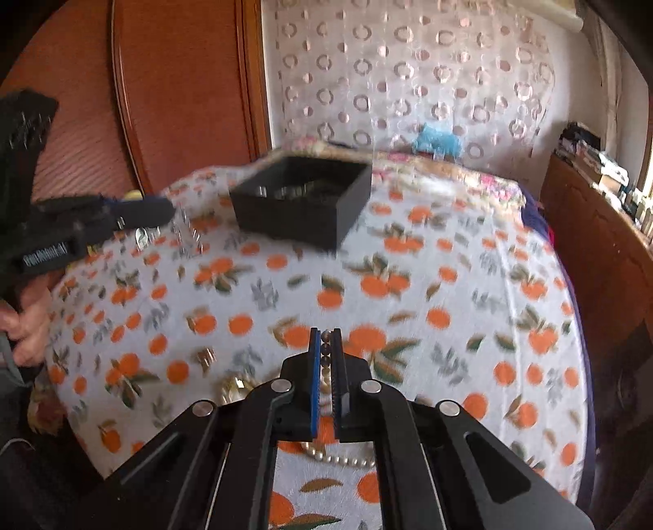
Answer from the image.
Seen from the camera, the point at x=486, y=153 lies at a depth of 1.487 metres.
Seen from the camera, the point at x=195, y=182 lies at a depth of 0.426 metres.
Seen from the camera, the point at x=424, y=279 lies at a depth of 0.223 metres.
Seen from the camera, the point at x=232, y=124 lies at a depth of 1.057 metres.
